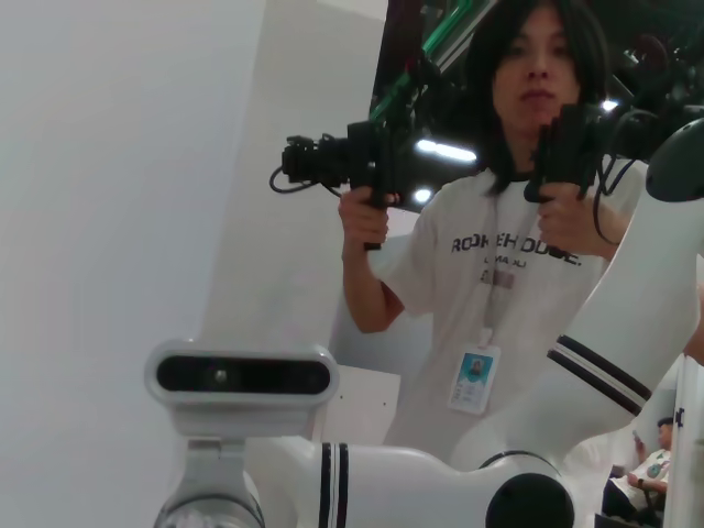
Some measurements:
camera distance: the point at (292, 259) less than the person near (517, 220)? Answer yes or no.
no
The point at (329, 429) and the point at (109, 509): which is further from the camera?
the point at (329, 429)
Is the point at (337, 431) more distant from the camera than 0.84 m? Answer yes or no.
yes
